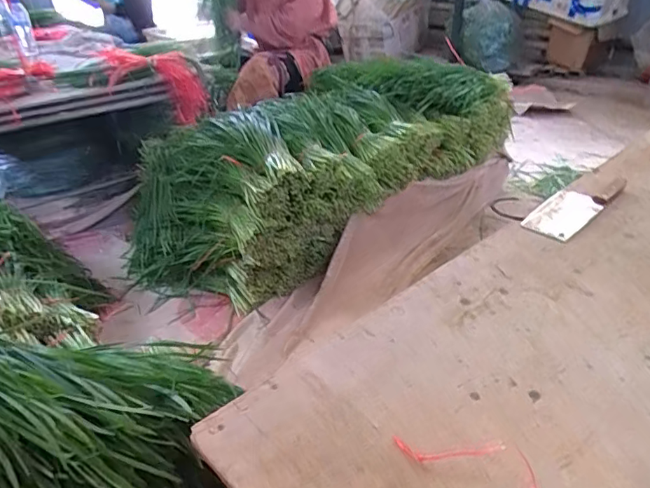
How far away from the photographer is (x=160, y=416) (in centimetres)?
73.1

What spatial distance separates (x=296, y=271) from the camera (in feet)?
4.599

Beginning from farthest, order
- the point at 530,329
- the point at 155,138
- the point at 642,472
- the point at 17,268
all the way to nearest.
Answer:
the point at 155,138 > the point at 17,268 > the point at 530,329 > the point at 642,472

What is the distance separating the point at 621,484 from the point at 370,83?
1370mm

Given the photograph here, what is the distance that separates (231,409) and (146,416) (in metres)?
0.188

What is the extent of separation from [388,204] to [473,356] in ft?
2.806

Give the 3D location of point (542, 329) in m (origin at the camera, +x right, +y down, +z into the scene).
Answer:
(0.294, 0.116, 0.705)

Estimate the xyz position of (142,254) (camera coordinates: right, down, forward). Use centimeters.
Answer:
(-53.2, 3.0, 152.0)

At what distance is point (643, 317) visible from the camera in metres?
0.719

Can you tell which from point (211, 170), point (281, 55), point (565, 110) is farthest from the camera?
point (565, 110)

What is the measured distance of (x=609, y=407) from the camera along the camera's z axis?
58.9cm

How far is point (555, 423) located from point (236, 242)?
0.913 meters

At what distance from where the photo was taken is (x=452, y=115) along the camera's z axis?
1.566 meters

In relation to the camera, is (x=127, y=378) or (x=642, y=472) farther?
(x=127, y=378)

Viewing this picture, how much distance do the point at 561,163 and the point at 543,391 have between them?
67.25 inches

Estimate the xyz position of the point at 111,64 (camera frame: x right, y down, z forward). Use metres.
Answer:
(-0.609, -0.511, 1.483)

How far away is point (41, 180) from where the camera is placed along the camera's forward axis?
1.901m

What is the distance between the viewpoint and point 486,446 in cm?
53.8

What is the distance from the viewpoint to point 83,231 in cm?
162.5

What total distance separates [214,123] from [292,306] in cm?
51.7

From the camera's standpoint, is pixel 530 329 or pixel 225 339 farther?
pixel 225 339

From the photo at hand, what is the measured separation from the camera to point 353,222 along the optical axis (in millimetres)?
1440

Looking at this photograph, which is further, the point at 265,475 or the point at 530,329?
the point at 530,329
